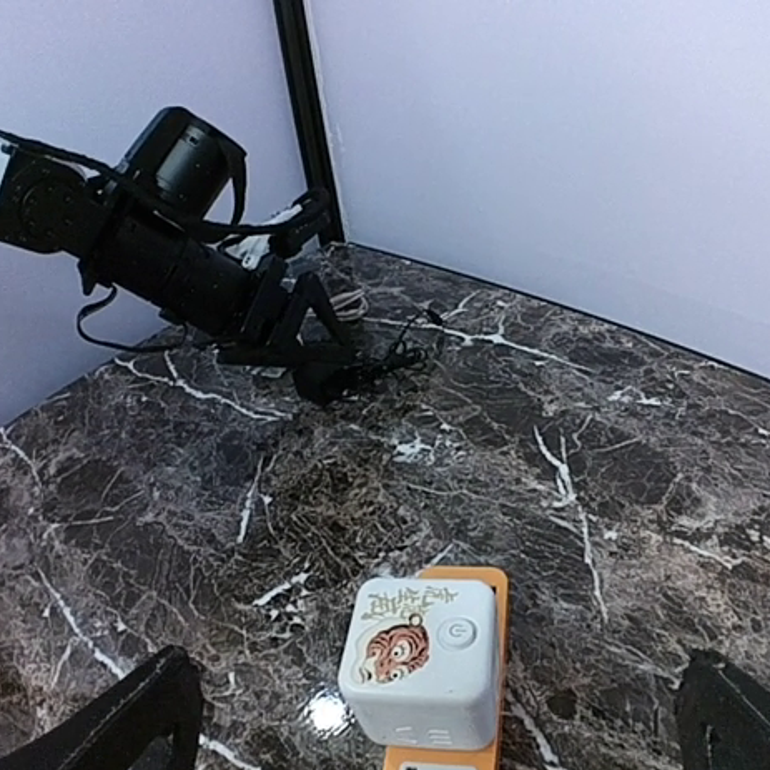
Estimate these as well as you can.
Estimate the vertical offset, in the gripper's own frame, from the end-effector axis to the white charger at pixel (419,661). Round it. 8 cm down
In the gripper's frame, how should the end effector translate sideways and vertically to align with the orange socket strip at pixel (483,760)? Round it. 2 cm to the right; 14 cm down
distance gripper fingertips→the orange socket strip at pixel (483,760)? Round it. approximately 16 cm
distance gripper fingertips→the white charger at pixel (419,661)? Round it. approximately 11 cm
